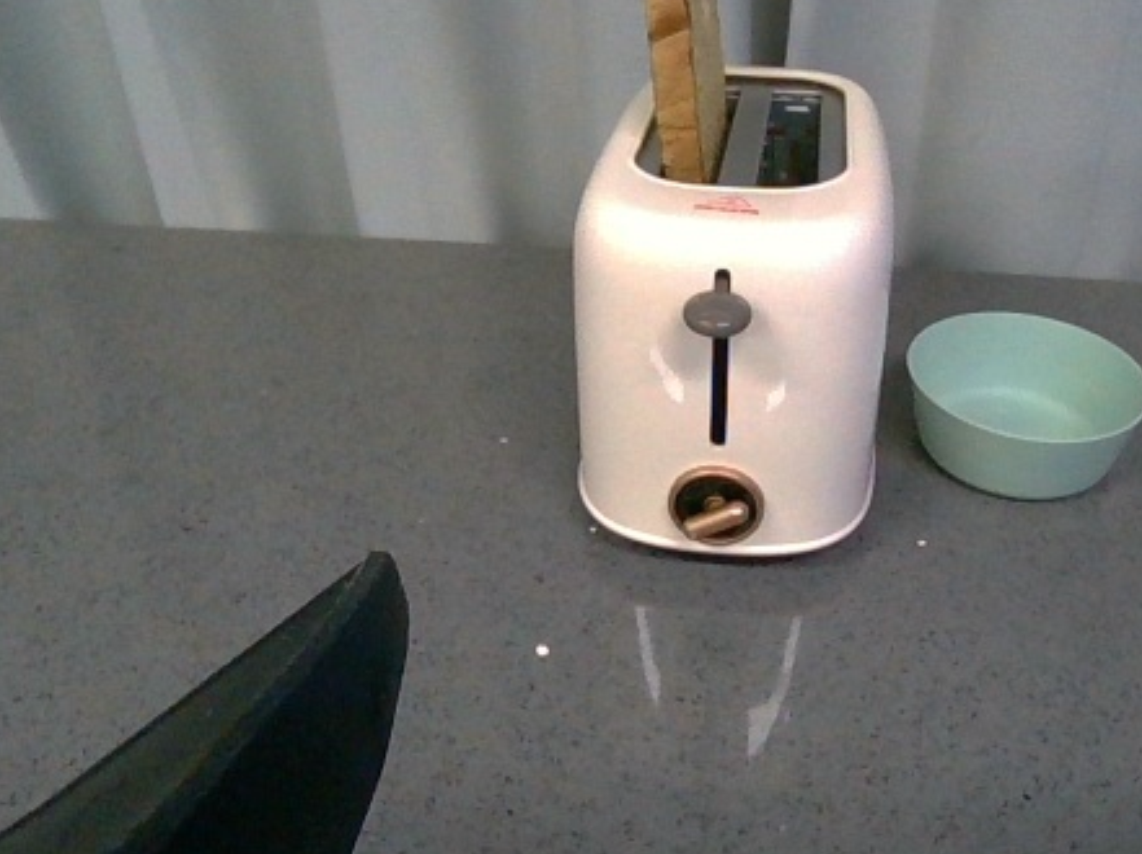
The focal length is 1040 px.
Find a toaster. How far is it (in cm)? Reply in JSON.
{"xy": [731, 298], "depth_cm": 36.1}
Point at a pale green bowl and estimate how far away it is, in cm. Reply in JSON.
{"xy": [1031, 402], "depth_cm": 56.6}
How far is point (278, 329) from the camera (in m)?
0.629
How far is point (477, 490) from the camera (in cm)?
49.6
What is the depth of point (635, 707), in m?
0.388
